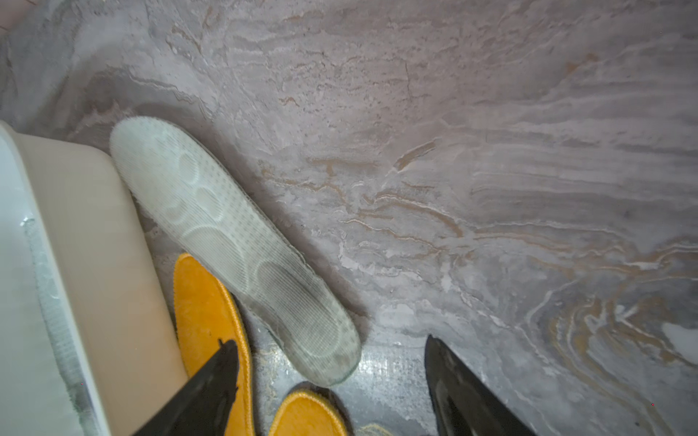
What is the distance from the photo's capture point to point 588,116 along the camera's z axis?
0.375 ft

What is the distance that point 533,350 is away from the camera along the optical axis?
132mm

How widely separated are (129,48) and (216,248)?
0.186 m

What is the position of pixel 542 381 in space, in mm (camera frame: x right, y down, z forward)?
(113, 84, 132)

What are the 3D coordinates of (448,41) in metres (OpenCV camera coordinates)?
(0.061, -0.087, 0.131)

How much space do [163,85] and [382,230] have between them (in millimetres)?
216

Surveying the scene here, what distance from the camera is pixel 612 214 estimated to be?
4.53 inches

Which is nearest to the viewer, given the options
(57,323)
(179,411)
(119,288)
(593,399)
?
(179,411)

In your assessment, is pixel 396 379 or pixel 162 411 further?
pixel 396 379

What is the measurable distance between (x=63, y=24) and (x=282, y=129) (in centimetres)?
28.5

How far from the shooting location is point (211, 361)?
0.080 metres

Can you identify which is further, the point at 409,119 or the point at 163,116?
the point at 163,116

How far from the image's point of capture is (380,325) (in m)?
0.161

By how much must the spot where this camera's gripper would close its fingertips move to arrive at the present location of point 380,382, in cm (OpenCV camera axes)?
(3.0, 5.5, 7.0)

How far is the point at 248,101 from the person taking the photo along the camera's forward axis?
17.9 cm

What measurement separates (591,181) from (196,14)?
10.73 inches

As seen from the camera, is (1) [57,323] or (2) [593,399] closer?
(2) [593,399]

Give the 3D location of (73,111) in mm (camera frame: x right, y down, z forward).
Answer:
(-277, -103, 259)

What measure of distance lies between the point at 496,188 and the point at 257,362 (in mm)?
211

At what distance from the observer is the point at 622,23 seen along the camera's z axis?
10.7cm

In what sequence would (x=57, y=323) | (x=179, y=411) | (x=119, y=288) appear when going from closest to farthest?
(x=179, y=411), (x=119, y=288), (x=57, y=323)

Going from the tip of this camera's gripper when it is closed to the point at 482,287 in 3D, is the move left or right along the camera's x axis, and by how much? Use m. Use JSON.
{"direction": "right", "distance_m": 0.083}

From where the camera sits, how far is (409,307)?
0.153 metres

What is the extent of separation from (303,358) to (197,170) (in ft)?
0.521

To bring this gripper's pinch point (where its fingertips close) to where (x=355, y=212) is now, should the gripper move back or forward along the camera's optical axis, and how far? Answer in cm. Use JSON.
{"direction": "forward", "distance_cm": 6.4}

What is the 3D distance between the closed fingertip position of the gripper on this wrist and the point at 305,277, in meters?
0.085

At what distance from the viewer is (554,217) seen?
0.403 ft
